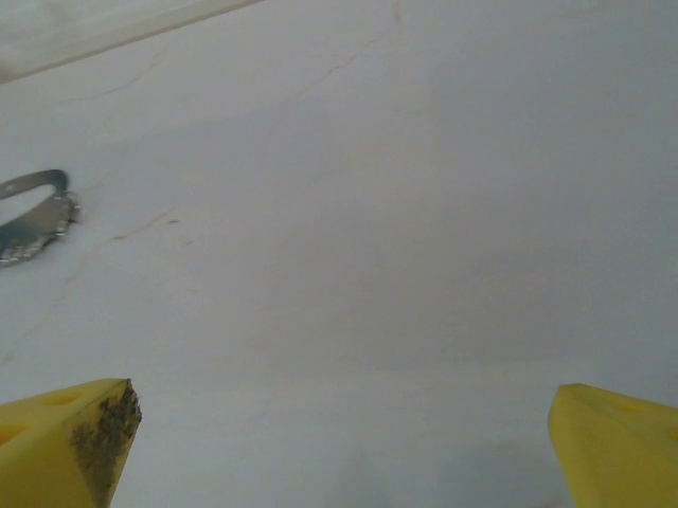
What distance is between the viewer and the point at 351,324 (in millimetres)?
209

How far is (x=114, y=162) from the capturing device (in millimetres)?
323

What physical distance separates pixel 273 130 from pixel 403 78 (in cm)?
9.5

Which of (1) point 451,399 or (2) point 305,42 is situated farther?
(2) point 305,42

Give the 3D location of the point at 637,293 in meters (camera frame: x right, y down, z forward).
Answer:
(0.131, 0.017, 0.180)

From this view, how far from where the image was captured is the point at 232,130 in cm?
30.2

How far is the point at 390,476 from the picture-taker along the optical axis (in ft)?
0.566

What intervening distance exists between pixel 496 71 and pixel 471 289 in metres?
0.150

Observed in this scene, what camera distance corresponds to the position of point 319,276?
22.6cm

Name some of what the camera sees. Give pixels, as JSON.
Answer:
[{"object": "keyring", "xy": [30, 183]}]

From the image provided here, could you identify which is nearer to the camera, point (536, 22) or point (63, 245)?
point (536, 22)

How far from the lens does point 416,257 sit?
8.51 inches

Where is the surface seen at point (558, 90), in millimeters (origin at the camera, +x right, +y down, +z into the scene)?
(130, -96, 241)

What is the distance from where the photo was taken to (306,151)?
27.2 cm

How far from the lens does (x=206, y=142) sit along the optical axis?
0.304 metres

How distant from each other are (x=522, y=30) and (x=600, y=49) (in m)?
0.050

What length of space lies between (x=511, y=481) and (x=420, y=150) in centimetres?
17.5

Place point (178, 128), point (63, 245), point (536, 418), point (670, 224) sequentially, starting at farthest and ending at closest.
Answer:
1. point (178, 128)
2. point (63, 245)
3. point (670, 224)
4. point (536, 418)
